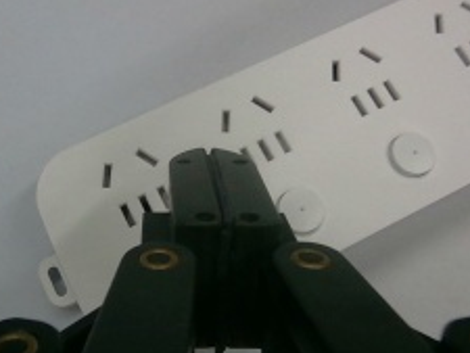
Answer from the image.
Which half of the photo could you skip when looking for the white power strip, left or right? Answer: Left
To drag the white power strip toward the centre of the photo, which way should it be pulled, left or right? Answer: Left
